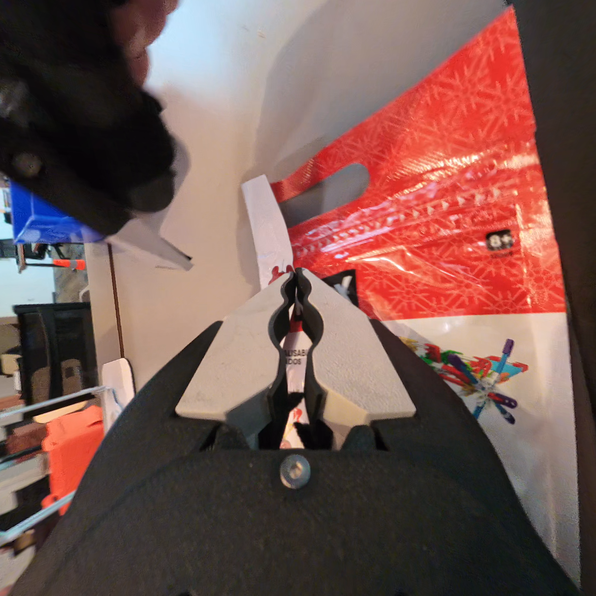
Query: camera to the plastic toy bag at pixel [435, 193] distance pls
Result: 11.3 centimeters.
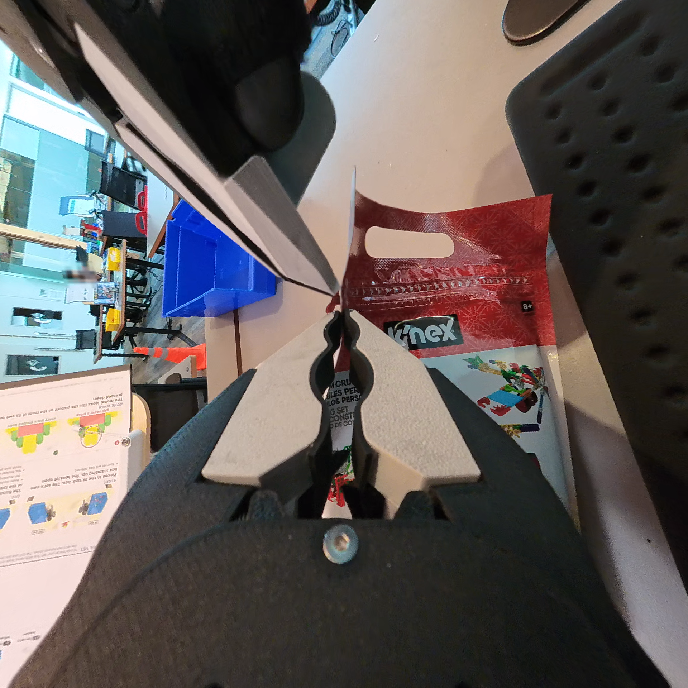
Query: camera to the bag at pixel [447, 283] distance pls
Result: 17.5 centimeters.
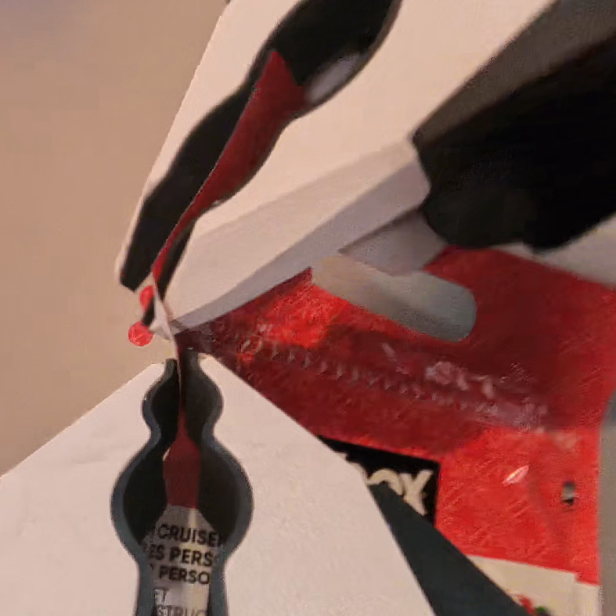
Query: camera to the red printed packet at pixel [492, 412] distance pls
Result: 23.9 centimeters.
